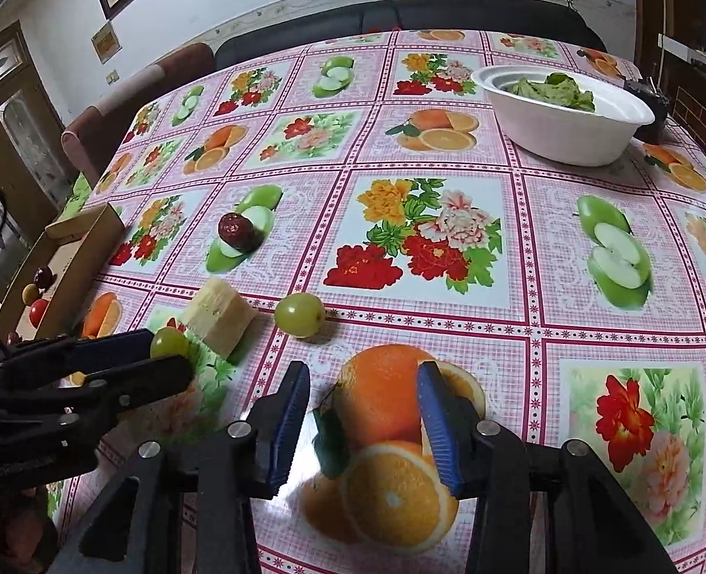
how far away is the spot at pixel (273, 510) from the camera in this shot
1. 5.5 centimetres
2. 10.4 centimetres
2.
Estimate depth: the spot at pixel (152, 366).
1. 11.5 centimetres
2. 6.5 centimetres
1.
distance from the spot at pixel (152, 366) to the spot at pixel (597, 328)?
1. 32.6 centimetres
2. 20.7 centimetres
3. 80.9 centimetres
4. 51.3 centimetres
2.
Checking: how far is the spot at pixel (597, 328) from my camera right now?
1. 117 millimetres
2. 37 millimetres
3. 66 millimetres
1.
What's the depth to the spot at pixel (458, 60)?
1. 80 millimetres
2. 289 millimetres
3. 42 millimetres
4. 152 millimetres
2.
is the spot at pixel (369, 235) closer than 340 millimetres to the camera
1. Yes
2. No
1.
